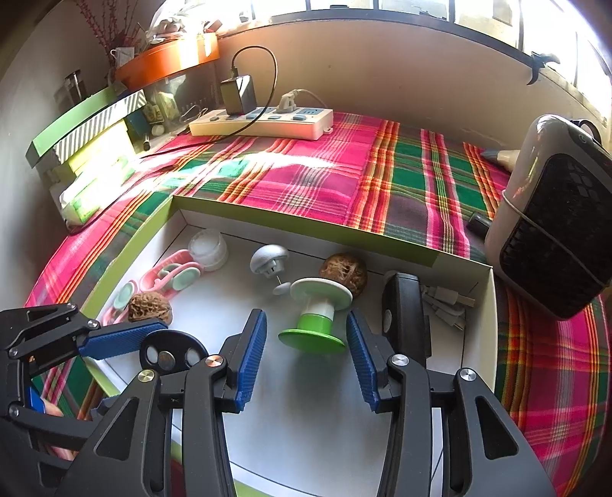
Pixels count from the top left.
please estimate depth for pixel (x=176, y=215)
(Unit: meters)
0.182

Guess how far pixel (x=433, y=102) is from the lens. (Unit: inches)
12.5

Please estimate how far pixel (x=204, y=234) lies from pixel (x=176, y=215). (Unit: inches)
1.8

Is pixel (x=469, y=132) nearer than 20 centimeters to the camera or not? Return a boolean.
false

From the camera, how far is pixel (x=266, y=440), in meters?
0.094

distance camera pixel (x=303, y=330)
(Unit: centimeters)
10.0

